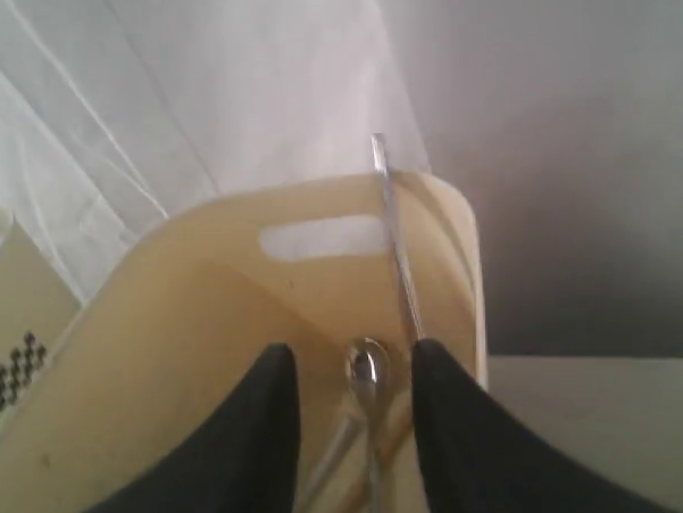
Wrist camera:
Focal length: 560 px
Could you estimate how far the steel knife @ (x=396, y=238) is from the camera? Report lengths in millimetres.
302 mm

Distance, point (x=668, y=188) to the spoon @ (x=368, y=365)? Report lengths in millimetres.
200 mm

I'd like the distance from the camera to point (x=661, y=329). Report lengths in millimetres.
372 mm

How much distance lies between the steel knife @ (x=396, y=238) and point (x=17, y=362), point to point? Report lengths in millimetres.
238 mm

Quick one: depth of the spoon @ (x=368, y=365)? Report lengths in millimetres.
363 mm

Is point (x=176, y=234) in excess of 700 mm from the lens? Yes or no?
no

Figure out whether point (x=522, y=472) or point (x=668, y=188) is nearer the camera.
point (x=522, y=472)

